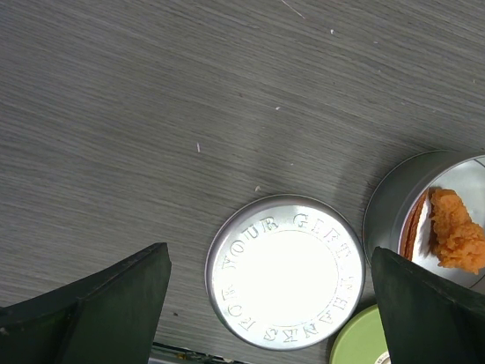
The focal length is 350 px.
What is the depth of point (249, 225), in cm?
26.7
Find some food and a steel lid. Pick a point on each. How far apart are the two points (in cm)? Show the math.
Food: at (463, 247), depth ≈ 26.9 cm
Steel lid: at (285, 271), depth ≈ 27.7 cm
Offset across the image ≈ 14.1 cm
Depth offset = 27.7 − 26.9 = 0.8 cm
Distance = √(offset across the image² + depth offset²) = √(14.1² + 0.8²) = 14.1 cm
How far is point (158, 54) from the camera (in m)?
0.25
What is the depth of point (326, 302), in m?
0.29
